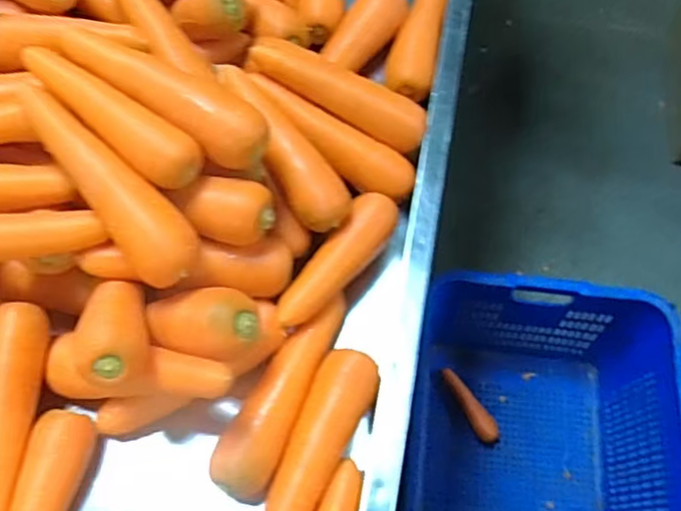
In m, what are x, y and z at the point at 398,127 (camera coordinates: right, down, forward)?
(0.050, -0.112, 0.553)

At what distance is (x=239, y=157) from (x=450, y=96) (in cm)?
22.8

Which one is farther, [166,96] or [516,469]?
[516,469]

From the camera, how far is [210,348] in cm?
41.4

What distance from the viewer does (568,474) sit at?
46.14 inches

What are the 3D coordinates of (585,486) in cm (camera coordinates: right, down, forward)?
(45.1, 42.5, 116.2)

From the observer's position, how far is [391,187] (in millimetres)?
540

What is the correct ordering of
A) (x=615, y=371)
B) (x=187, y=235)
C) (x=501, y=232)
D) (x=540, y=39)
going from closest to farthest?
(x=187, y=235)
(x=615, y=371)
(x=501, y=232)
(x=540, y=39)

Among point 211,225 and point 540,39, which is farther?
point 540,39

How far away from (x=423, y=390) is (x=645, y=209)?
2.120 feet

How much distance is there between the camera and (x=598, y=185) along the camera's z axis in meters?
1.403

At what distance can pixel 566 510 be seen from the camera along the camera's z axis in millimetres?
1158

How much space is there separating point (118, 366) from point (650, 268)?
1244mm

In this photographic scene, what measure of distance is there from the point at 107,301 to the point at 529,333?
91.0cm

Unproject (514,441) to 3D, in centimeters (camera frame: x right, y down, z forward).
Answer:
(32.9, 35.1, 119.3)

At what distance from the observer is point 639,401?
108.9cm

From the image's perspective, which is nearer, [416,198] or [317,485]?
[317,485]

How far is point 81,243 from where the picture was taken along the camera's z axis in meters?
0.437

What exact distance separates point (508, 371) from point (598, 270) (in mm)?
301

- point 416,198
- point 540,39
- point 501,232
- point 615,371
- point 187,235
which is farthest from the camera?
point 540,39

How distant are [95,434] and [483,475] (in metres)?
0.874

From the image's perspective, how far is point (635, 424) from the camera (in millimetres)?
1093

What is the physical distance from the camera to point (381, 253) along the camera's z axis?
535 mm
